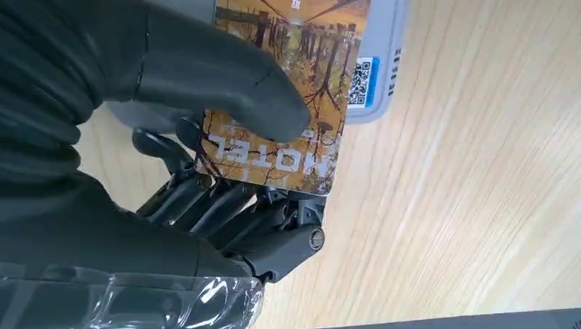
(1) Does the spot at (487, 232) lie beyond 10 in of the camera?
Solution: No
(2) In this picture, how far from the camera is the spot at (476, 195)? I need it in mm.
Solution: Approx. 183 mm
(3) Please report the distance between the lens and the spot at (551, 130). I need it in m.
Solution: Approx. 0.165 m
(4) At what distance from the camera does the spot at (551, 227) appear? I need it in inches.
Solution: Approx. 8.1 in
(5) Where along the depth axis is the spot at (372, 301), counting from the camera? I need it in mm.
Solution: Approx. 220 mm
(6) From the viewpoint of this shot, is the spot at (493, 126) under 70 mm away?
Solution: No
